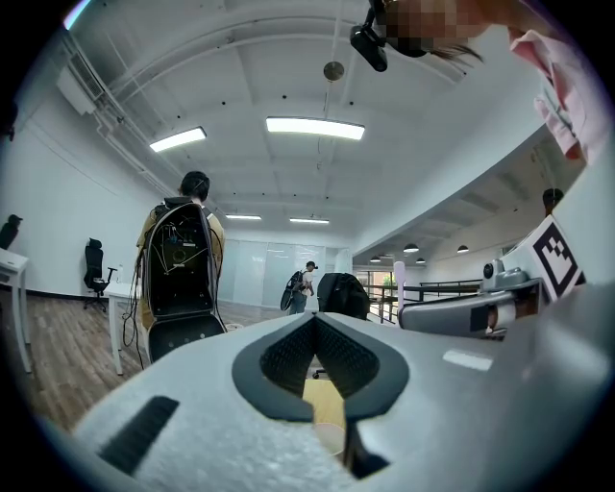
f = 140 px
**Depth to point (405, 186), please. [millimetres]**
2472 mm

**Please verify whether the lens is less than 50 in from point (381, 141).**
nope

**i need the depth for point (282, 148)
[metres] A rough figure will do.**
2.71 m

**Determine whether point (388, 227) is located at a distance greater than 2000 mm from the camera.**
yep

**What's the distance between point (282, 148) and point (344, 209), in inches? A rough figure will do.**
115 in

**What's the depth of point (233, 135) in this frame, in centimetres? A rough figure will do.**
227 cm

